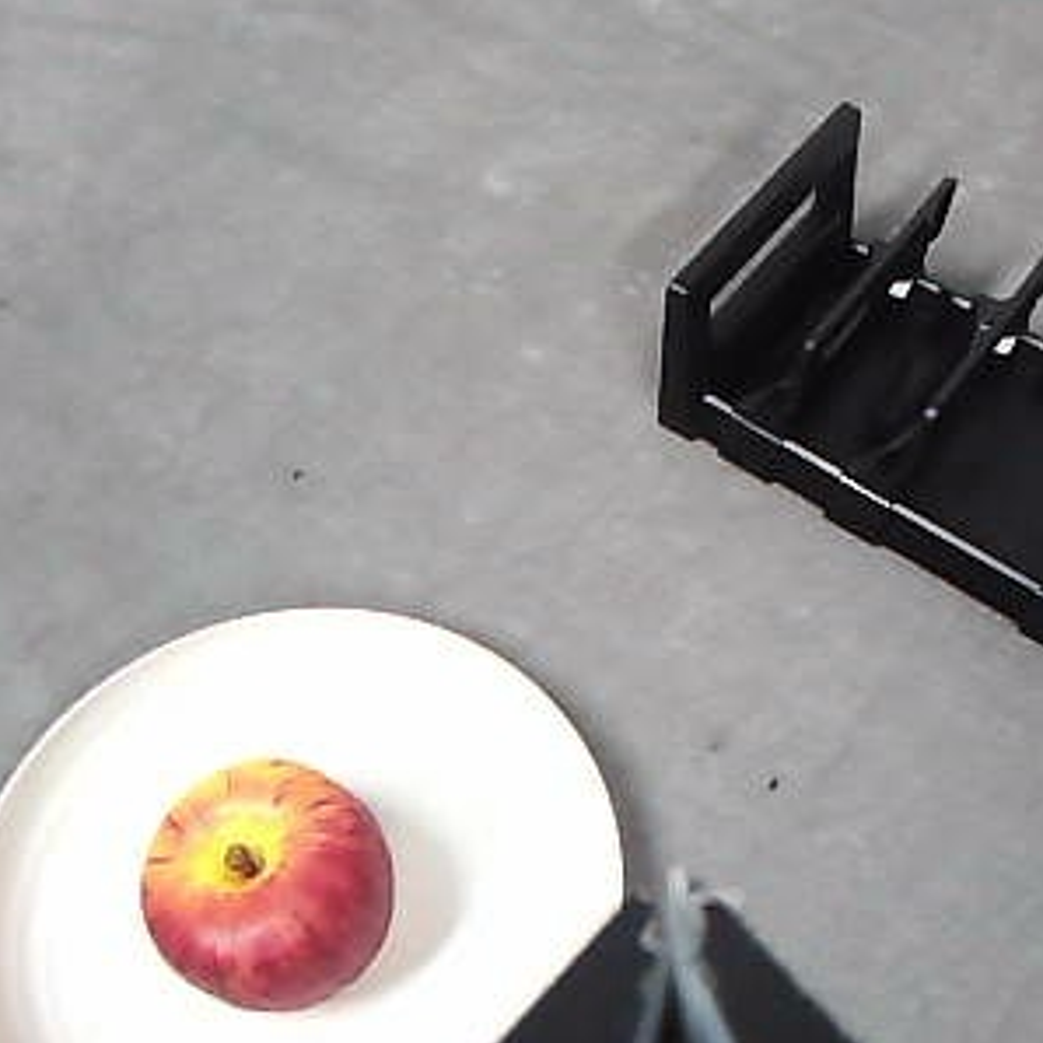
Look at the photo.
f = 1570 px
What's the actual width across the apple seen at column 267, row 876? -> 7.2cm
